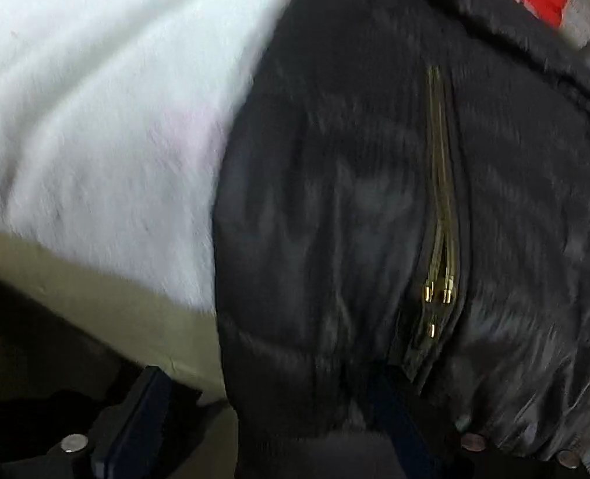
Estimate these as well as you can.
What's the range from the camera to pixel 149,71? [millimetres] 131 millimeters.
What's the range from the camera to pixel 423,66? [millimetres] 155 millimeters.
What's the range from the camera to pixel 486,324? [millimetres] 118 millimeters.
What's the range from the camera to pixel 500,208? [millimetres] 135 millimeters.
